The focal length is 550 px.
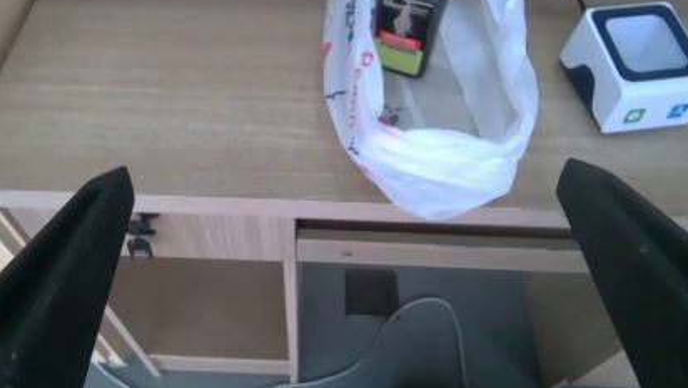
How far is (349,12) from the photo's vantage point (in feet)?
1.73

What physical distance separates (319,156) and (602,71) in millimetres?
266

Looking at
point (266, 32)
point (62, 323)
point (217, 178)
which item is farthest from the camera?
point (266, 32)

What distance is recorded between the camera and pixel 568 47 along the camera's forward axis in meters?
0.57

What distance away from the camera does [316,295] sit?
1152 mm

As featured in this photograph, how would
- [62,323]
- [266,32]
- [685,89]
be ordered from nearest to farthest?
[62,323] < [685,89] < [266,32]

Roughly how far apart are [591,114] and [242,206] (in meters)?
0.34

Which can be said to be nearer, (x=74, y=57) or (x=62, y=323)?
(x=62, y=323)

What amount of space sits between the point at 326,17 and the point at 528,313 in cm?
81.6

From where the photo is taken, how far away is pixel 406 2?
0.50m

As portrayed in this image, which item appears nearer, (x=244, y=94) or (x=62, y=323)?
(x=62, y=323)

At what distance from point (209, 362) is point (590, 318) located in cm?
64.5

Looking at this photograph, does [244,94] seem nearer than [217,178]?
No

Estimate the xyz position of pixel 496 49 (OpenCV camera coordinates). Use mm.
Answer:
(140, -135, 539)

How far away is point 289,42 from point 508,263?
325 millimetres

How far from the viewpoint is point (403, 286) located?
117.6cm

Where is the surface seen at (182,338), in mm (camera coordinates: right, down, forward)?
(-289, 257, 957)

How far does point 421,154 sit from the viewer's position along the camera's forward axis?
418 millimetres

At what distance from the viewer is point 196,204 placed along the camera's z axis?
46.9cm

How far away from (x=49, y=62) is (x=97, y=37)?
2.26 inches

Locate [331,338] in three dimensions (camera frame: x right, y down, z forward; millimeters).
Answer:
(-30, 286, 1096)

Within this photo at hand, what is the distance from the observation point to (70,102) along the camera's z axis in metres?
0.51

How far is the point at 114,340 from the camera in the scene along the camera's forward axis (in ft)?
3.16
